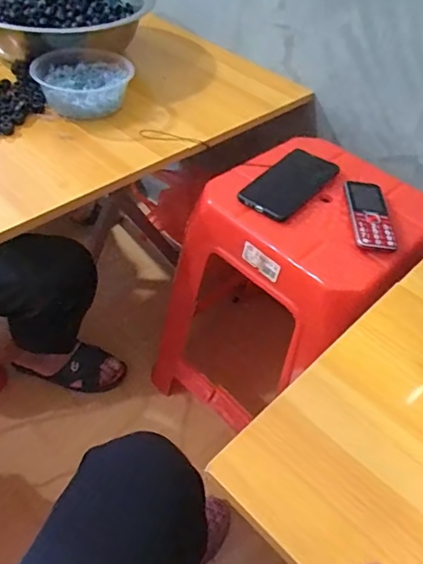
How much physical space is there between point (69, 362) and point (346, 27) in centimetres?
77.3

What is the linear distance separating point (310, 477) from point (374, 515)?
0.169 ft

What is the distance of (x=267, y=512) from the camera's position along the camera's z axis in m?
0.348

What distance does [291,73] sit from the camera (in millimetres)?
873

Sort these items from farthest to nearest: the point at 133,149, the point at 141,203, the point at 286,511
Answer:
the point at 141,203, the point at 133,149, the point at 286,511

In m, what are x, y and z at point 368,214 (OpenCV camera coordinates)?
(0.207, -0.089, 0.643)

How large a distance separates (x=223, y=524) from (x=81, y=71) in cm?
75.3

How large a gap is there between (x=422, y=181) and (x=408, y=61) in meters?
0.184

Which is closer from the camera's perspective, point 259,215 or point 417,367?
point 417,367

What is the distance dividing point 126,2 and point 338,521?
954 millimetres

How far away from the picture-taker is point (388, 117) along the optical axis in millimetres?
768

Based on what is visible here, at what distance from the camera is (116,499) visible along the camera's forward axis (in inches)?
16.97

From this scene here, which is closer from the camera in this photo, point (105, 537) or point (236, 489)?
point (236, 489)

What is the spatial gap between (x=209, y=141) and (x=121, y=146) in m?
0.128

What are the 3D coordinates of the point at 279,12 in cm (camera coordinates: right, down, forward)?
(11.6, -46.2, 82.9)

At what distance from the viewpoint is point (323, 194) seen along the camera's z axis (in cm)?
68.4

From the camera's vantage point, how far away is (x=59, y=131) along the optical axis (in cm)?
70.6

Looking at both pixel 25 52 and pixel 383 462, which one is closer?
pixel 383 462

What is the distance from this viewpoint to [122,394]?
1013mm

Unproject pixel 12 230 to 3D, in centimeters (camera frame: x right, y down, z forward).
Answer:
(-22.7, -5.9, 56.8)

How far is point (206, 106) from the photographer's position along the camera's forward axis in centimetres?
78.5

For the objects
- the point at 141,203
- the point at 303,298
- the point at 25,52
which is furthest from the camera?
the point at 141,203

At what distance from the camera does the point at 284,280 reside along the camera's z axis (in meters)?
0.627
